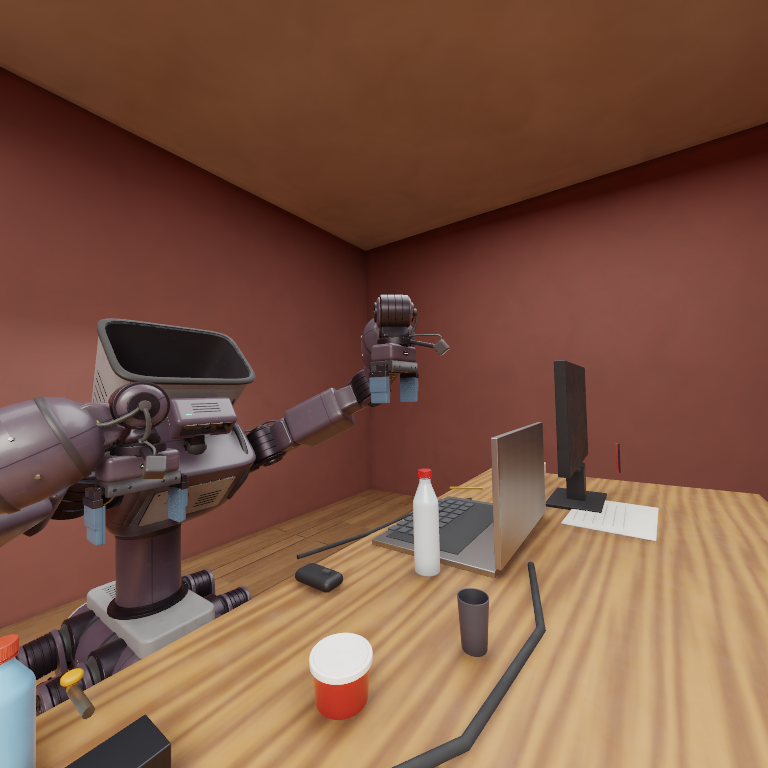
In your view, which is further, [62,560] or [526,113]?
[526,113]

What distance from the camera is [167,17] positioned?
1715mm

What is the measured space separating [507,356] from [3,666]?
3565mm

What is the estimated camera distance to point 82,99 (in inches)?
85.36

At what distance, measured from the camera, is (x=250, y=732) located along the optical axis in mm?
454

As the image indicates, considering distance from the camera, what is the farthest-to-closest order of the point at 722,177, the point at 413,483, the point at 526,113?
1. the point at 413,483
2. the point at 722,177
3. the point at 526,113

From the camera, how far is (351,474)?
417.1cm

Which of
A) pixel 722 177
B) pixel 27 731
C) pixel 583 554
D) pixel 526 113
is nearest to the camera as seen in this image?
pixel 27 731

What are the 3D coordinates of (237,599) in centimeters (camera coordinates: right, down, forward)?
(-46.5, 68.3, 113.7)

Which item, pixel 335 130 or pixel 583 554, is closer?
pixel 583 554

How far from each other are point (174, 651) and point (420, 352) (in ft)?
11.962

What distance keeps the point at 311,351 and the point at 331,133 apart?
190.9 cm

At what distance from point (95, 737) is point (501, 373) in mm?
3490

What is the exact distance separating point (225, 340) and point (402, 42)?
190.5 cm

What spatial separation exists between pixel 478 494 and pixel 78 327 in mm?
2481

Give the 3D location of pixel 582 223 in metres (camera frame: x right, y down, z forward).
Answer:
(1.742, -1.409, 3.147)

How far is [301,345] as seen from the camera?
362.0cm

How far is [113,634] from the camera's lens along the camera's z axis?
94.0cm

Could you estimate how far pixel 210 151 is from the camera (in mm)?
2652

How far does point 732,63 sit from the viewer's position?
203.2 cm

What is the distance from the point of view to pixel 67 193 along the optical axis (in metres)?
2.155

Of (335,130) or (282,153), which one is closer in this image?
(335,130)

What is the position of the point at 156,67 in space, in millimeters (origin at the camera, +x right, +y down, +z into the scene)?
(-1251, -1740, 1971)
